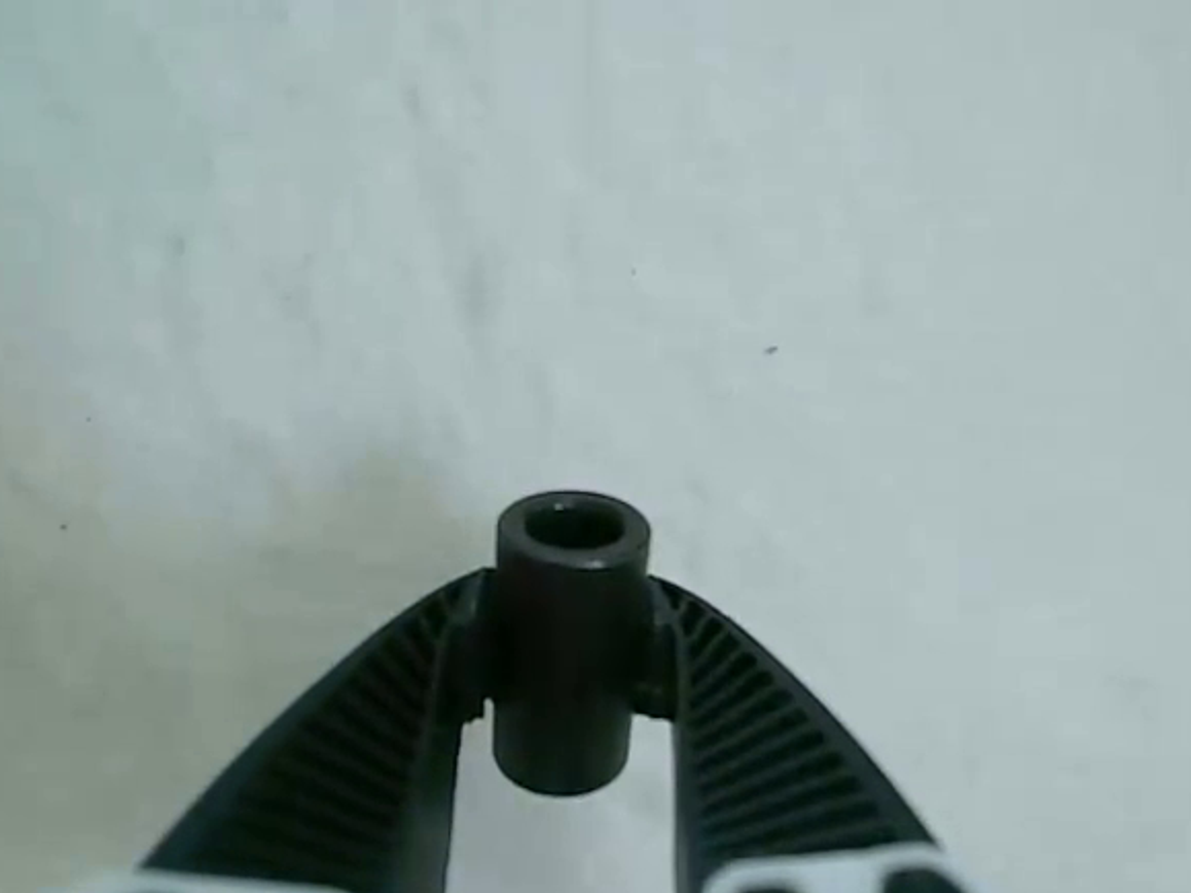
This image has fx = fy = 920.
Prompt: Across, is the black sleeve bigger than 9.5mm? Return JSON.
Response: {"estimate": true}

Prompt: What is the depth value of the black sleeve in millimeters? A rough figure will do. Return JSON.
Response: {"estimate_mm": 116}

Prompt: I need the length of the black sleeve. In millimeters, please. A rough figure will do. Return JSON.
Response: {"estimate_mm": 41}

